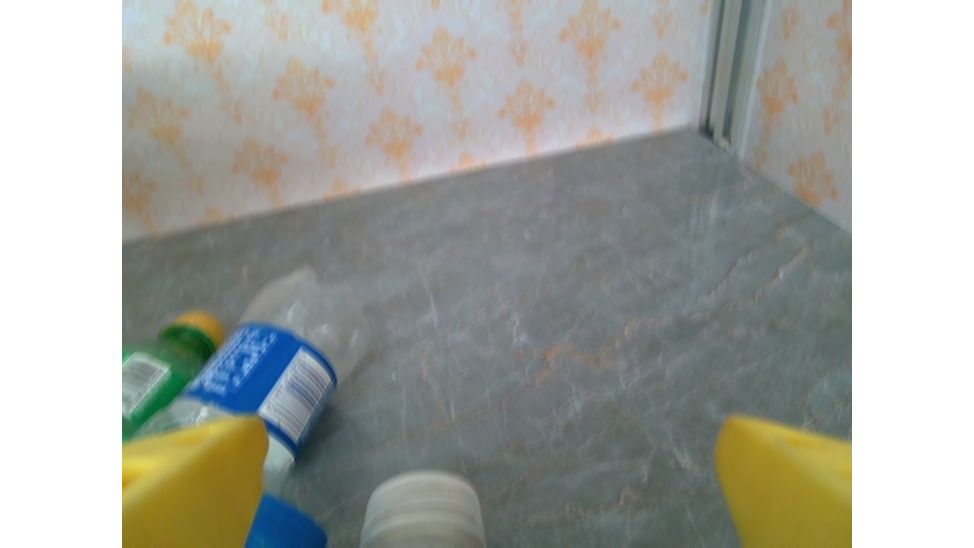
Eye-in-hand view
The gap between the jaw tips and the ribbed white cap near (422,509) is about 6.5 centimetres.
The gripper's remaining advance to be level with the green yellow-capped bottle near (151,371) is 9.6 centimetres.
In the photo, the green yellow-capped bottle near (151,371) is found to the left of the gripper.
